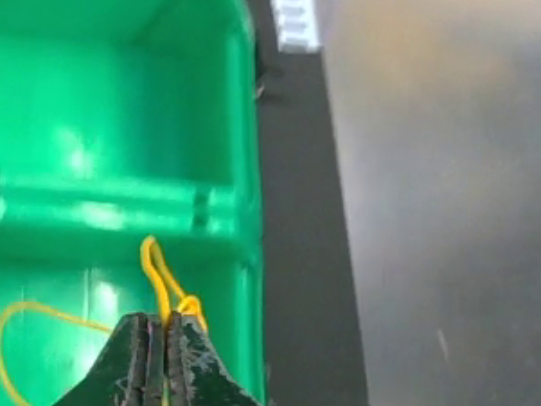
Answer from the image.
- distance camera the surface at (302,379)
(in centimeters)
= 42.8
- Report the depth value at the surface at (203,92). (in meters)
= 0.410
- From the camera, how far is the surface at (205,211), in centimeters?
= 32.7
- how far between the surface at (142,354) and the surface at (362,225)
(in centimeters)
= 36.9
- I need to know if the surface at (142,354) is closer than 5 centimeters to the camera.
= no
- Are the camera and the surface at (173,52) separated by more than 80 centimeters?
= no
